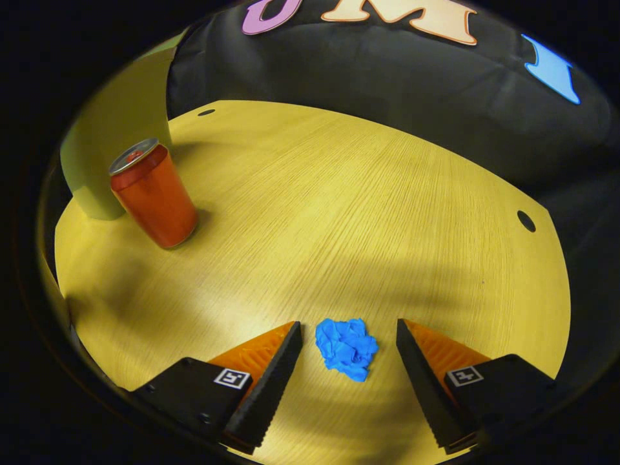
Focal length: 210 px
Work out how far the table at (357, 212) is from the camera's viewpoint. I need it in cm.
21.7 cm
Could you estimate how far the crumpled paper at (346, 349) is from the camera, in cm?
11.8 cm
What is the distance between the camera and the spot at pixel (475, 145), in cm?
30.1 cm
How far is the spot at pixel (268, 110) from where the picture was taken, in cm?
42.1 cm
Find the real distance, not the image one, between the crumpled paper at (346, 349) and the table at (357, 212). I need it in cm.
15.0 cm
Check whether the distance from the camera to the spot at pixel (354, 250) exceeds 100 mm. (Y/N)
Y
